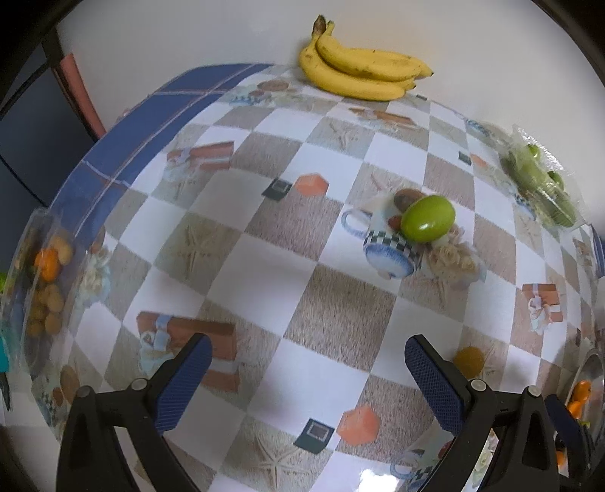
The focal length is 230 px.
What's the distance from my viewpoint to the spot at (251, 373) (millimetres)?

~145 mm

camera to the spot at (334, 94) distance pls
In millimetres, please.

~278 mm

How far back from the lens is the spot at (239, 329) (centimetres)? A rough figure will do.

~16 cm

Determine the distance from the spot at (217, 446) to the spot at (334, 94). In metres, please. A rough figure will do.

~0.43 m

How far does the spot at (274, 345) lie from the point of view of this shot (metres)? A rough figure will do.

~0.15 m

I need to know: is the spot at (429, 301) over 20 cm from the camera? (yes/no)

No

